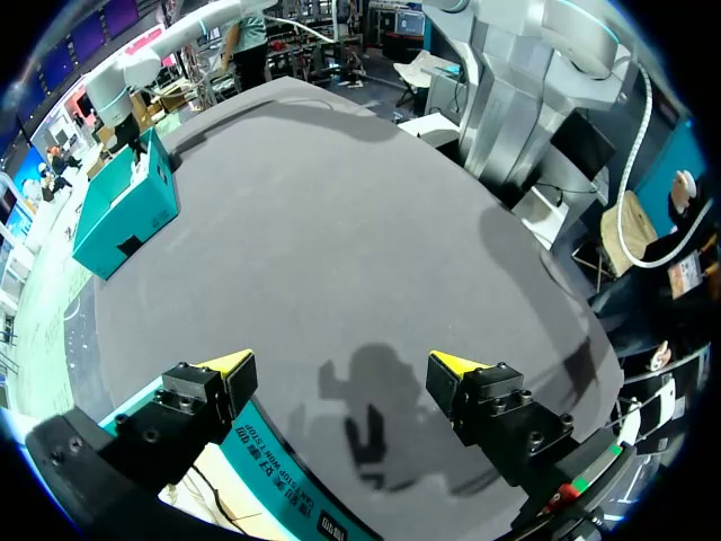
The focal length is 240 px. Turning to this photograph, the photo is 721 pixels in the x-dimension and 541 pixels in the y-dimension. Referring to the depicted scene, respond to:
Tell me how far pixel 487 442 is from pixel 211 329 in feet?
1.309

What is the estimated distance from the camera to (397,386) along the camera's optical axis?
0.303 metres

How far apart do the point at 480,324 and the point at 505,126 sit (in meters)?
0.630

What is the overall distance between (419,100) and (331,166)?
2402mm

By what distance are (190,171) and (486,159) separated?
0.940 m

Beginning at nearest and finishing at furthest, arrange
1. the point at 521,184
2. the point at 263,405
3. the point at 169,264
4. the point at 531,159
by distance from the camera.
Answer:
the point at 263,405, the point at 169,264, the point at 531,159, the point at 521,184

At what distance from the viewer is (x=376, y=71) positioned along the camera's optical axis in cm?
260.3

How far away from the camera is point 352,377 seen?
30.9cm

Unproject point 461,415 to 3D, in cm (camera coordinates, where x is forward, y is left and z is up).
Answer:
(7.1, -4.1, -5.5)

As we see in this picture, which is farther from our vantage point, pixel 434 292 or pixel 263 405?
pixel 434 292

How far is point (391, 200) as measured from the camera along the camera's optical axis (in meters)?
0.445

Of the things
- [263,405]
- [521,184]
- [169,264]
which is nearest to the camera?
[263,405]

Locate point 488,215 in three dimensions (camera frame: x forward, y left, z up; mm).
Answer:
(431, -282, 113)

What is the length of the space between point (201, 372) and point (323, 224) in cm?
37.2

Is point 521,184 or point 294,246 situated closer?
point 294,246

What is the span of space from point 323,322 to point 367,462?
0.221m

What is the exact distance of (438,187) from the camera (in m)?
0.461

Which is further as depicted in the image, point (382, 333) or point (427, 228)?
point (427, 228)

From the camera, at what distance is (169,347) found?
1.037 ft

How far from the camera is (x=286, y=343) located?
1.084 ft

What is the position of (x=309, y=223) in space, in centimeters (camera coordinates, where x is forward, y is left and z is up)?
(42.2, 7.9, 8.4)

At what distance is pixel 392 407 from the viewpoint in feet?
0.948

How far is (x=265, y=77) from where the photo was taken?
6.862ft
